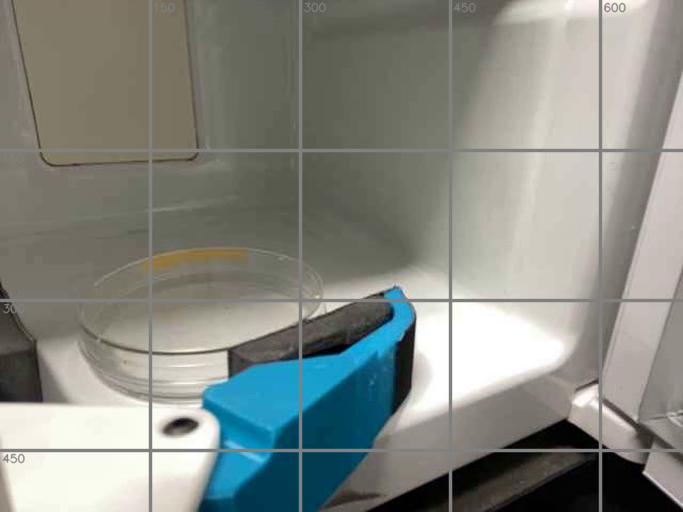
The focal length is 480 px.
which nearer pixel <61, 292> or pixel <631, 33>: pixel <631, 33>
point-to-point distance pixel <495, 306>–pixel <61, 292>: 20.4 cm
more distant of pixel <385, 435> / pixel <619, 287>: pixel <619, 287>
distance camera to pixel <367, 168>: 29.6 cm
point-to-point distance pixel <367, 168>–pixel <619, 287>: 16.0 cm
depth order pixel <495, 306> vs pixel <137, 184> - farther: pixel <137, 184>
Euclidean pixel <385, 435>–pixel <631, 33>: 14.5 cm
